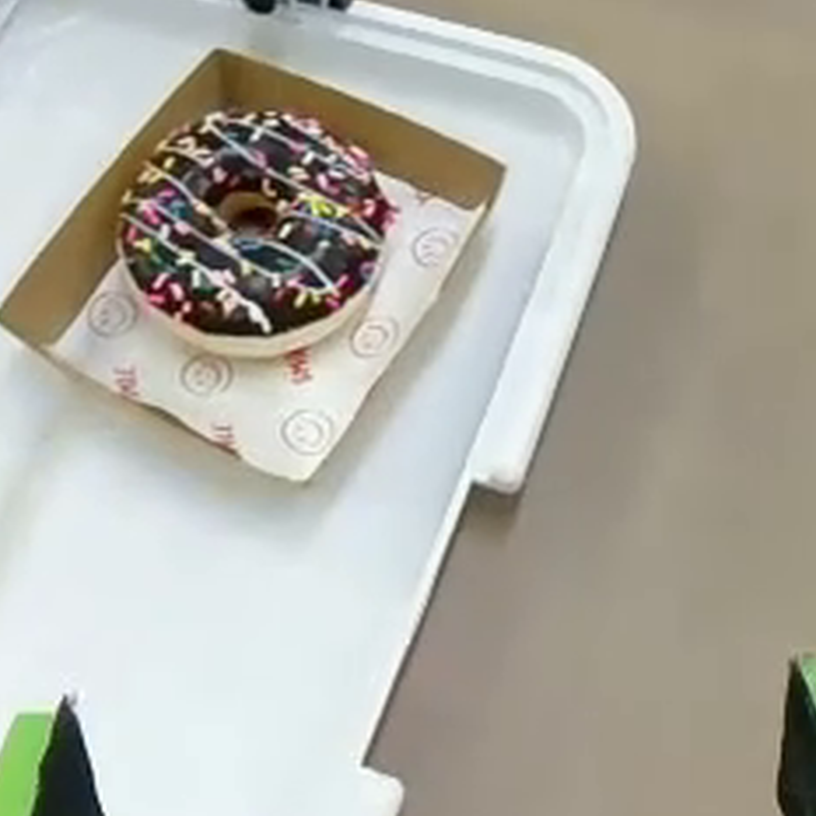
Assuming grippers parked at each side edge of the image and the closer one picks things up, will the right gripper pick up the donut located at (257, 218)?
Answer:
no
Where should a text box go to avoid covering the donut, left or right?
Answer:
right
